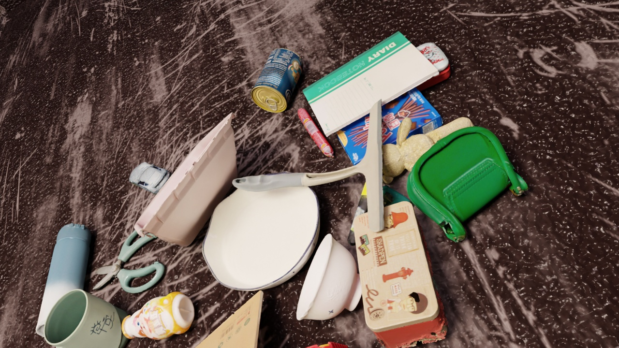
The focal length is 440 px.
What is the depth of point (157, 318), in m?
0.65
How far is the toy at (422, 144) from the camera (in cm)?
66.9
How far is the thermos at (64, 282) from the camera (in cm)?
83.1
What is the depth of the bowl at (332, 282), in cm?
58.6
